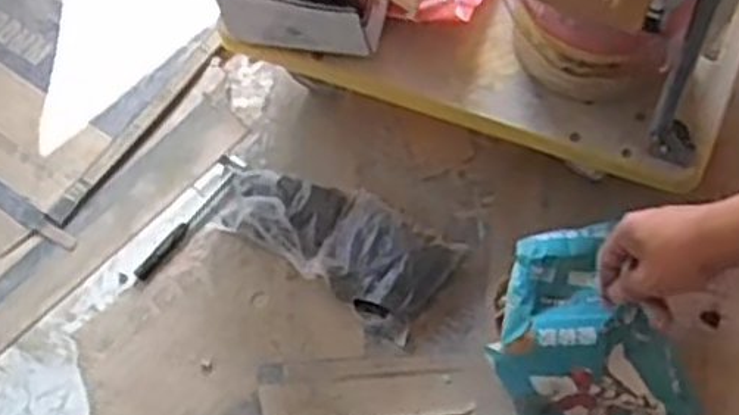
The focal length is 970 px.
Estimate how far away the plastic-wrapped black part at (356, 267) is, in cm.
163.4
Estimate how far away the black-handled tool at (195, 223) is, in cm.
168.9
